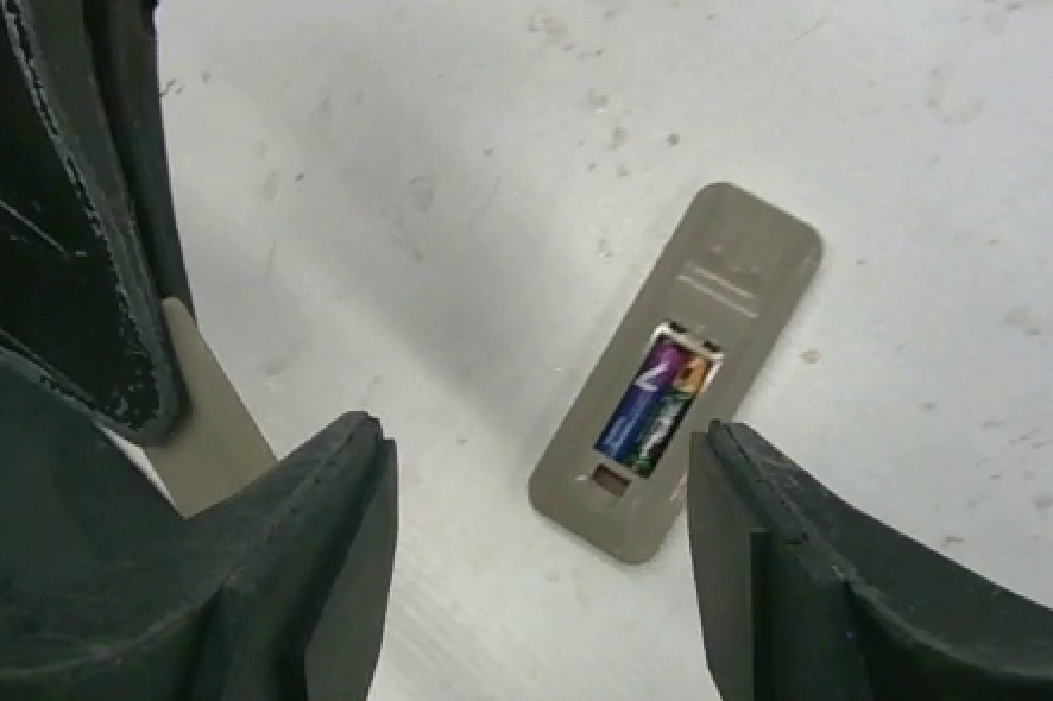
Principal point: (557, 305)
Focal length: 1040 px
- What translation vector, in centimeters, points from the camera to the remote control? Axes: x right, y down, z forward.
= (6.1, -1.8, 35.4)
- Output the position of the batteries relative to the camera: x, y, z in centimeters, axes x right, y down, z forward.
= (3.1, 3.3, 34.7)
